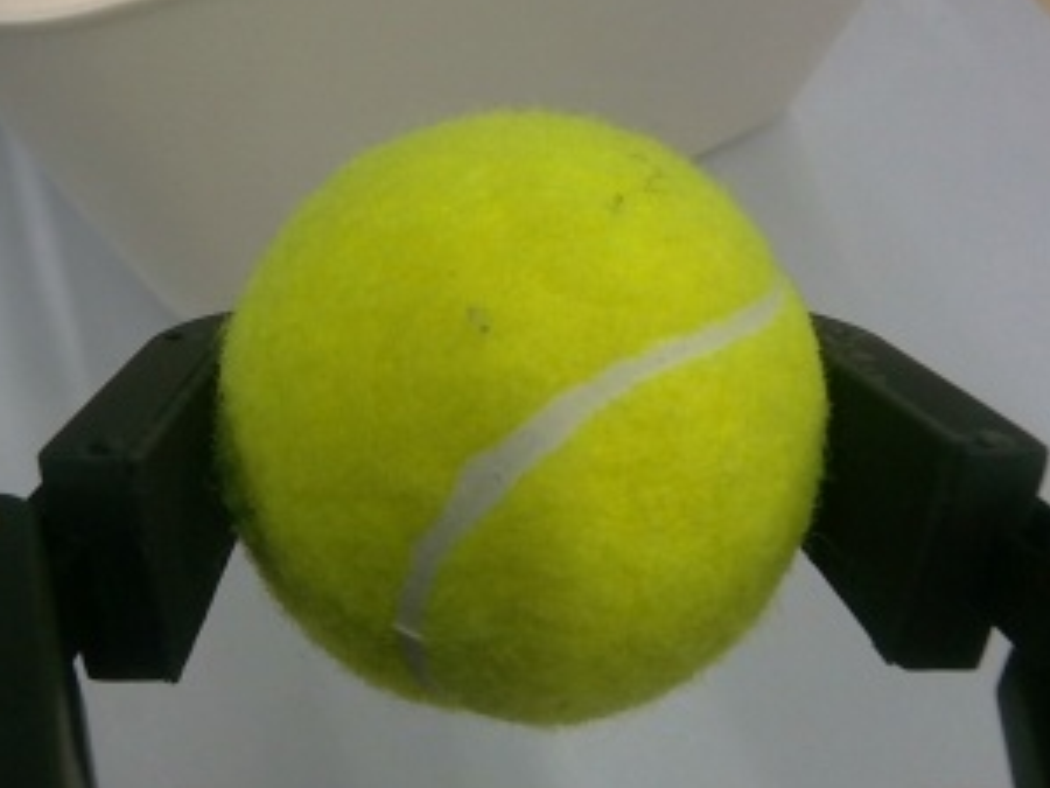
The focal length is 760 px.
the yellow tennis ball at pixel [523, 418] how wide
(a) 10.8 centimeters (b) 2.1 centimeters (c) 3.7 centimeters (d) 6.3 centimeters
(d) 6.3 centimeters
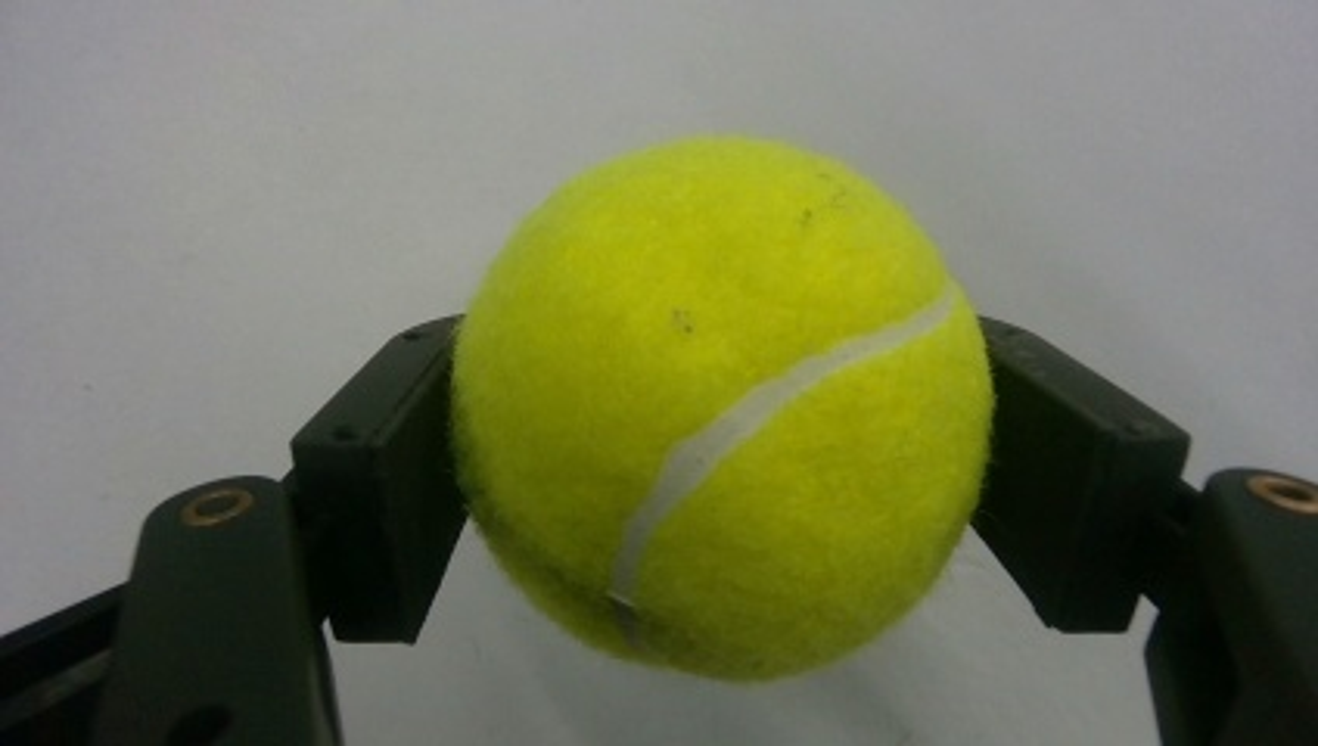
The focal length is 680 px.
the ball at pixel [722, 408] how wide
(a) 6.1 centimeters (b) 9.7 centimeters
(a) 6.1 centimeters
